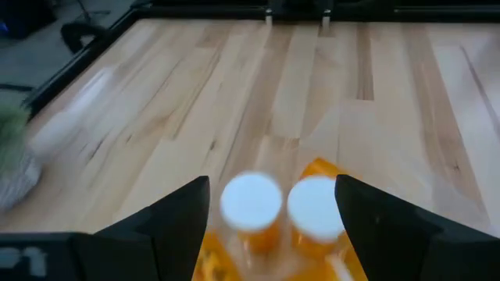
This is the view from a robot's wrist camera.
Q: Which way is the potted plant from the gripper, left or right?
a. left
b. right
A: a.
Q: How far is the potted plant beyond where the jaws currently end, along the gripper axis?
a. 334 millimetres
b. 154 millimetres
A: b.
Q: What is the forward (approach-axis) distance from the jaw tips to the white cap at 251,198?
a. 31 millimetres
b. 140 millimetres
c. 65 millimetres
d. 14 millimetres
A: c.
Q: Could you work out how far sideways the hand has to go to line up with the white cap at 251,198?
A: Left by 11 millimetres.
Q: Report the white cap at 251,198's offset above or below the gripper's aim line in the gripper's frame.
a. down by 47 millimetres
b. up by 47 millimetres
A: a.
